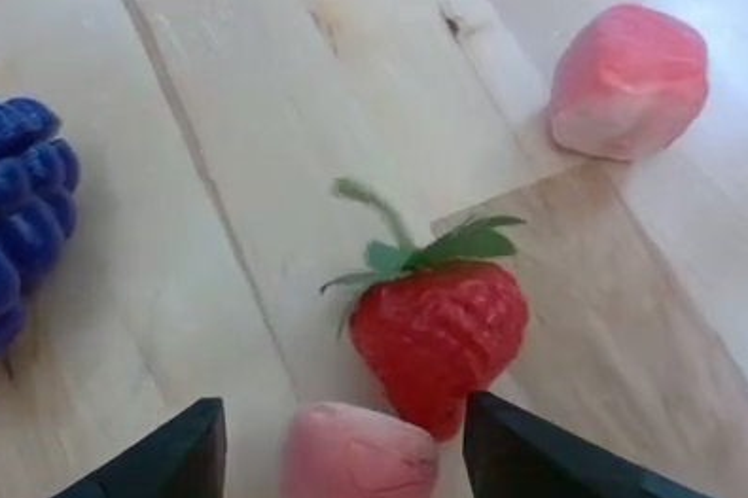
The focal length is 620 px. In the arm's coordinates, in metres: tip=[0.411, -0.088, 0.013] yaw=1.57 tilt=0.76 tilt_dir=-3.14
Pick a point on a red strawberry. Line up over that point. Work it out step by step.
Red strawberry: pixel (434, 322)
Where the gripper would land: (340, 422)
Offset right in the picture: about 0.016 m
Offset up in the picture: about 0.014 m
Picture right, in the arm's axes = (cos(yaw), sin(yaw)) = (cos(1.57), sin(1.57)) = (0.001, 1.000)
Picture up, in the arm's axes = (-sin(yaw), cos(yaw)) = (-1.000, 0.001)
Move = offset right * picture right + offset up * picture up = 0.016 * (0.001, 1.000) + 0.014 * (-1.000, 0.001) = (-0.014, 0.016) m
Goal = tip + move = (0.411, -0.088) + (-0.014, 0.016) = (0.397, -0.072) m
Length of the move = sqrt((-0.014)^2 + 0.016^2) = 0.021 m
Lined up already (within 0.02 m)? 0.021 >= 0.02, so no
